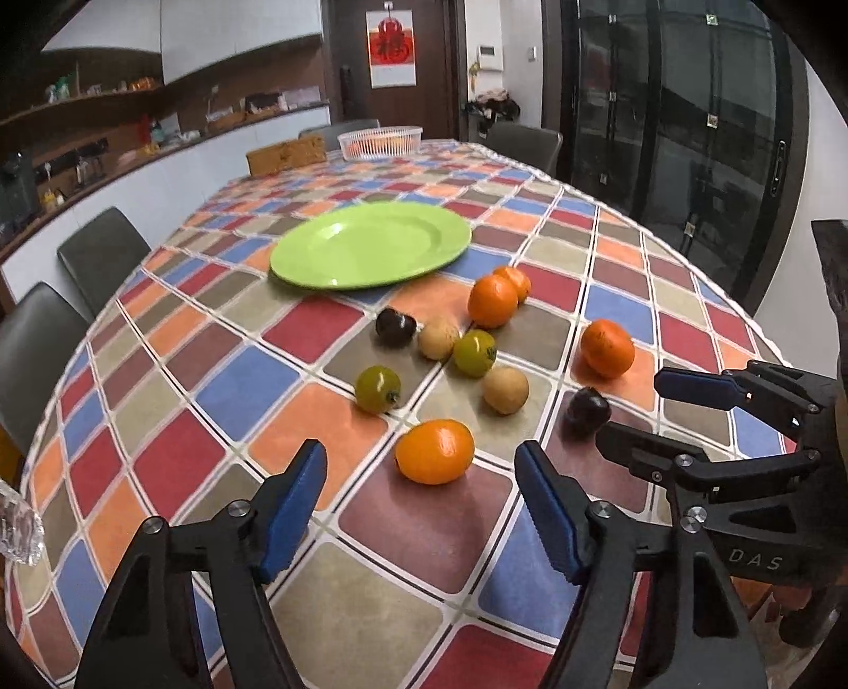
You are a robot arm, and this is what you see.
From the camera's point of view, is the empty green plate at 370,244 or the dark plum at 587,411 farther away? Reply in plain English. Ranking the dark plum at 587,411 and the empty green plate at 370,244 by depth, the farther comes out as the empty green plate.
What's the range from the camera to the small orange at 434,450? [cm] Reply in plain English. Measured from the camera, the small orange at 434,450 is 14.4 cm away.
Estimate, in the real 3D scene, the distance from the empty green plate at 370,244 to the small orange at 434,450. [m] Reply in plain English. The empty green plate at 370,244 and the small orange at 434,450 are 0.271 m apart.
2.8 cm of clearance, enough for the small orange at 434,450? nope
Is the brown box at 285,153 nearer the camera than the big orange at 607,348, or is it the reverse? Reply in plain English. Of the brown box at 285,153 and the big orange at 607,348, the lower depth value goes to the big orange.
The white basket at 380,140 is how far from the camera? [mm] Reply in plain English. Seen from the camera, the white basket at 380,140 lies at a depth of 772 mm.
